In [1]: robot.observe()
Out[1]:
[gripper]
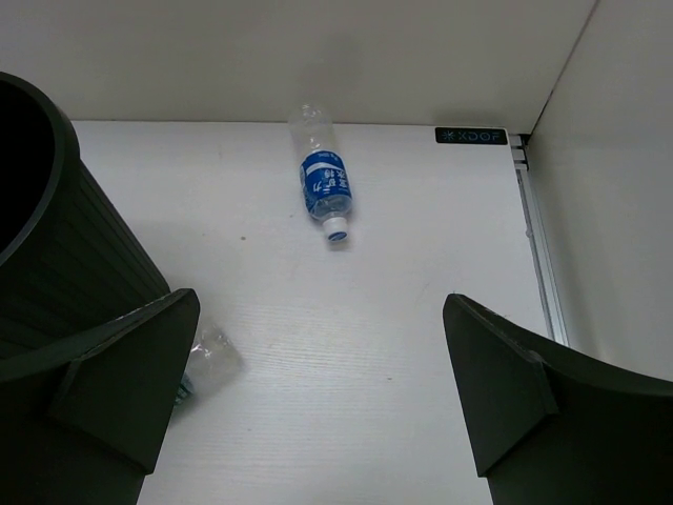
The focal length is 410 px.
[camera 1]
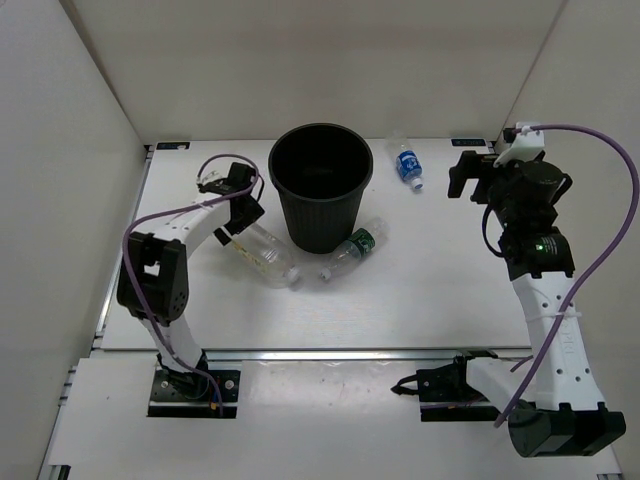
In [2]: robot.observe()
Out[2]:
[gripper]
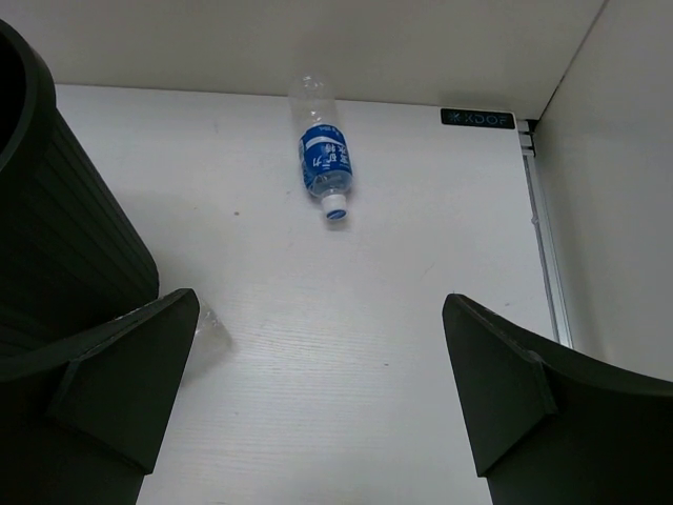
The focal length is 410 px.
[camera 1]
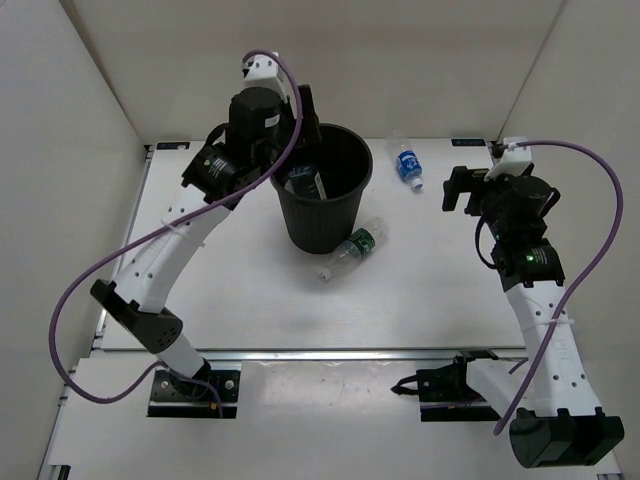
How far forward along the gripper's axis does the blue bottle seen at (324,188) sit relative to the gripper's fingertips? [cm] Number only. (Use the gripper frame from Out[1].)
32.2
